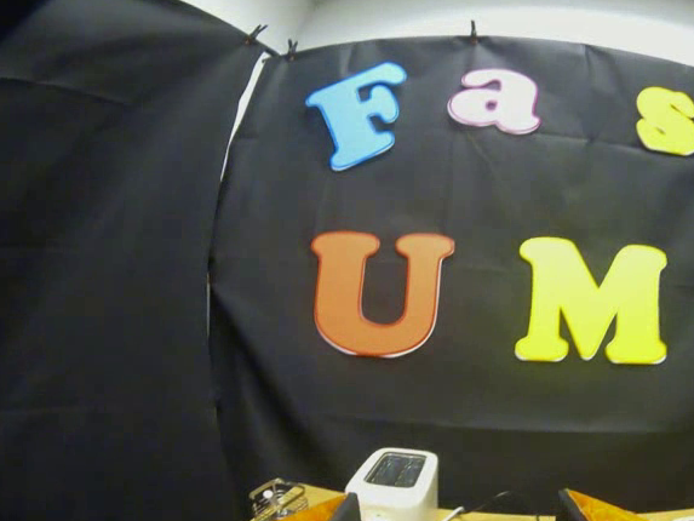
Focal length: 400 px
Operator: So how far away from us is pixel (681,238) in this picture in m?
Robot: 0.637
Operator: Quick one: depth of pixel (225,383) in m?
Robot: 0.877
Operator: what depth is pixel (354,251) at
Give it in m.
Robot: 0.860
